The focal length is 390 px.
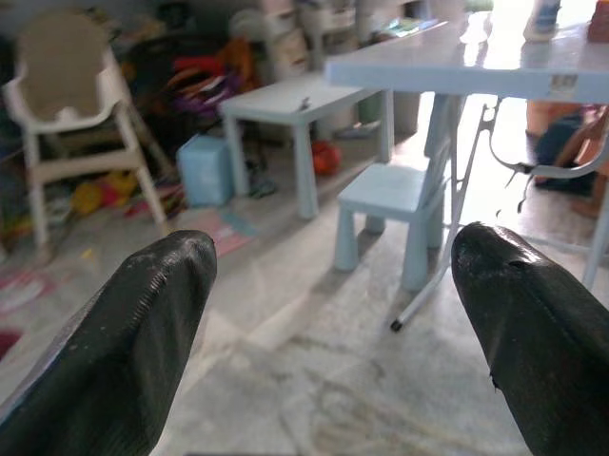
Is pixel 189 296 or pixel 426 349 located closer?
pixel 189 296

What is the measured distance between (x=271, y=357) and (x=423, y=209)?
0.61 metres

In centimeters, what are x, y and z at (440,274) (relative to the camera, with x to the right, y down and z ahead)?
(39.8, 14.1, 115.6)

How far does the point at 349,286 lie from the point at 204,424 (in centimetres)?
59.4

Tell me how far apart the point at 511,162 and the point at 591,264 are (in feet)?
1.18

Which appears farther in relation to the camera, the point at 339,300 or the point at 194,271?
the point at 339,300

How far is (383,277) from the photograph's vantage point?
1296 millimetres

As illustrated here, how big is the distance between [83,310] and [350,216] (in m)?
1.20

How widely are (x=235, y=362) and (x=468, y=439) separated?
602 mm

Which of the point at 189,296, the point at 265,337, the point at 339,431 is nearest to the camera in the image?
the point at 189,296

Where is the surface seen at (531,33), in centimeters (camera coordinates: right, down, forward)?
(41.4, -35.8, 70.9)

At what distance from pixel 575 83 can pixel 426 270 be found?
0.76 meters

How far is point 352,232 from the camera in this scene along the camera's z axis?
128.4 cm

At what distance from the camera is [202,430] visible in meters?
0.91

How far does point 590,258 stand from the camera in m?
0.99

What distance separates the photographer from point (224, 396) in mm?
977

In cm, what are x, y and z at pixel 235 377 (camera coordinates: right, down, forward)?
(-19.0, 40.0, 102.1)

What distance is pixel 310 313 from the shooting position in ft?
3.89

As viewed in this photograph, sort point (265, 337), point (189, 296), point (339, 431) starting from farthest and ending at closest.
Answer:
point (265, 337)
point (339, 431)
point (189, 296)

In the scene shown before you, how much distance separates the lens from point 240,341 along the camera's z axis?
112.0 centimetres

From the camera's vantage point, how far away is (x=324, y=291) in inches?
49.79

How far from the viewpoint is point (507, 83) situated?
1.823ft

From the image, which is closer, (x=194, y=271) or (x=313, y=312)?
(x=194, y=271)
